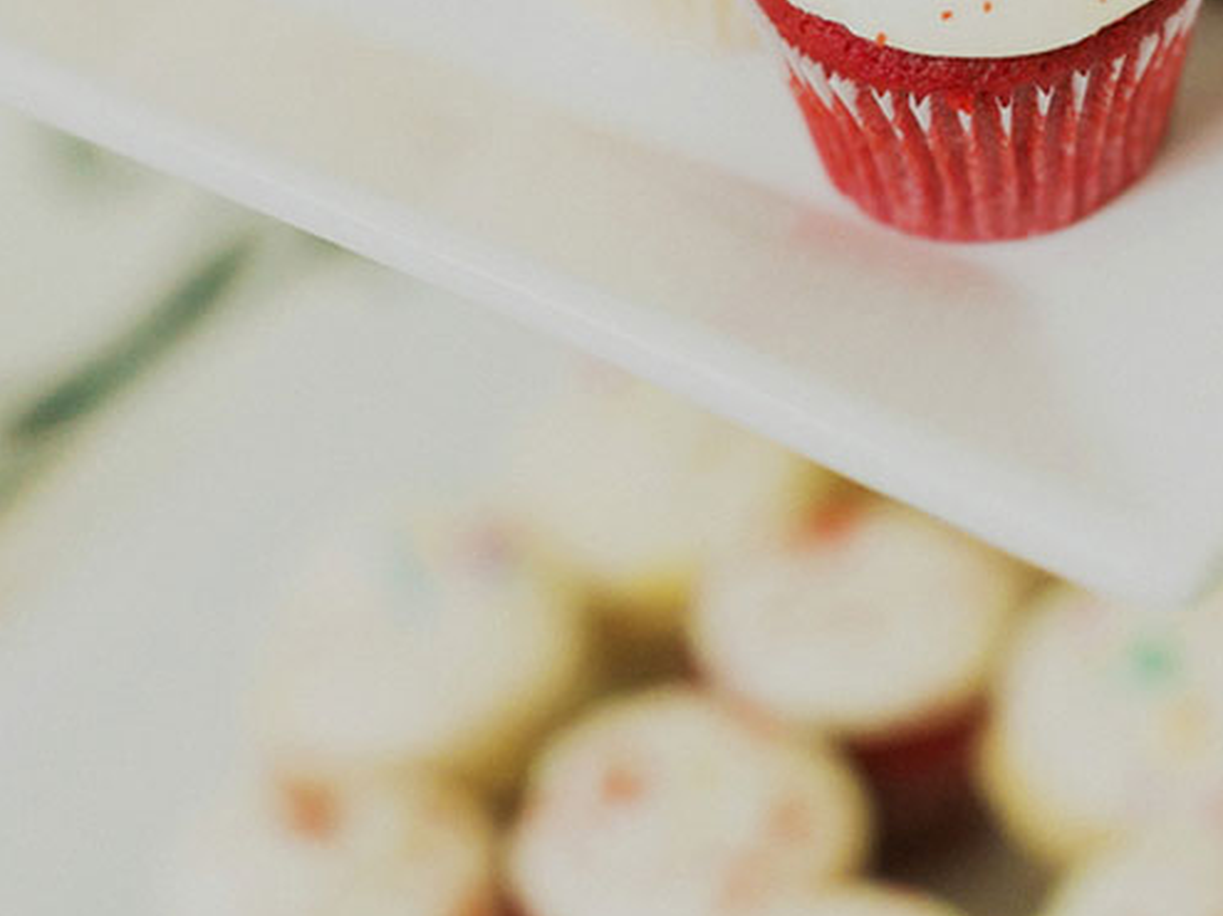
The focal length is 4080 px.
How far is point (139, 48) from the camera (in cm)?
46.4
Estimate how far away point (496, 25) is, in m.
0.474
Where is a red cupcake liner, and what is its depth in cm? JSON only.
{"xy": [986, 117], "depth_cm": 42.6}
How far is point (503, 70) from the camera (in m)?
0.466
